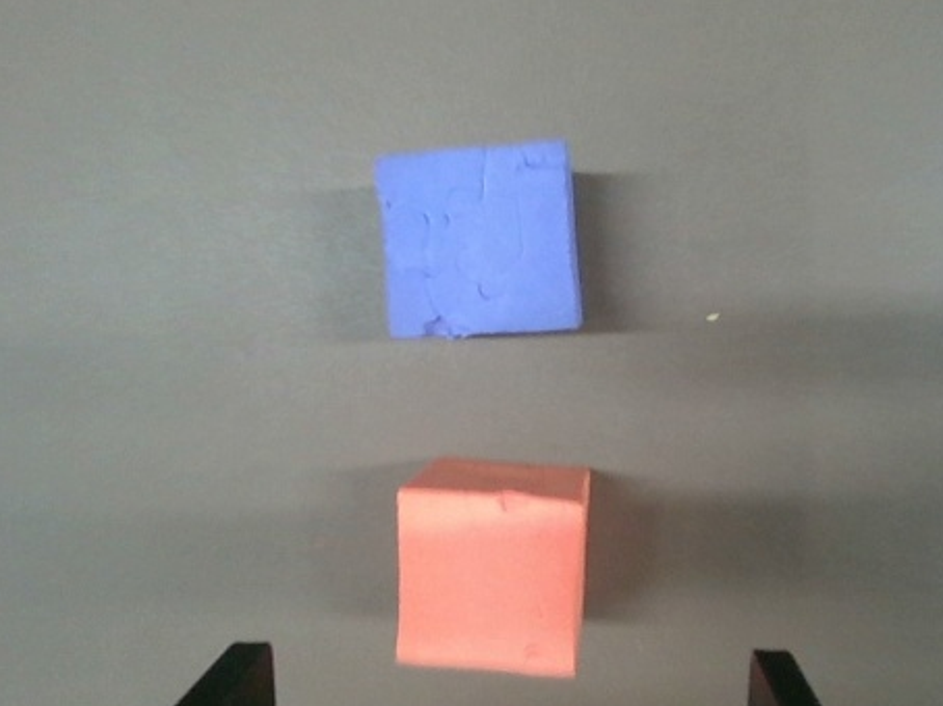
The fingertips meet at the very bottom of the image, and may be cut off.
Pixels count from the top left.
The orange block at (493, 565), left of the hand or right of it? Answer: The answer is left.
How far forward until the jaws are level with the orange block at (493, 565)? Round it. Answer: The orange block at (493, 565) is 4 in ahead.
